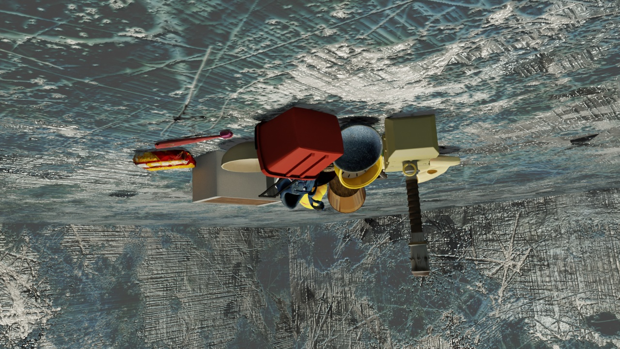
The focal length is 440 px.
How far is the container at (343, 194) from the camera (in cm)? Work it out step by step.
Edge pixels: (327, 194), (365, 194)
Actual size across the view ≈ 12.5 cm
Size in pixels = 365 - 327 = 38 px
Distance = focal length · actual size / size in pixels = 440 · 12.5 / 38 = 144.7 cm
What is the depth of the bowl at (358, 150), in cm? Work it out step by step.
Edge pixels: (335, 166), (378, 132)
Actual size across the view ≈ 11.6 cm
Size in pixels = √((378 - 335)² + (166 - 132)²) = 55 px
Distance = focal length · actual size / size in pixels = 440 · 11.6 / 55 = 92.8 cm
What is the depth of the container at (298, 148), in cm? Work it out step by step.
Edge pixels: (255, 143), (342, 143)
Actual size across the view ≈ 17.8 cm
Size in pixels = 342 - 255 = 87 px
Distance = focal length · actual size / size in pixels = 440 · 17.8 / 87 = 90.0 cm
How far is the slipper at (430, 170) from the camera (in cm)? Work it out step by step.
Edge pixels: (409, 173), (460, 160)
Actual size across the view ≈ 14.6 cm
Size in pixels = √((460 - 409)² + (173 - 160)²) = 53 px
Distance = focal length · actual size / size in pixels = 440 · 14.6 / 53 = 121.2 cm
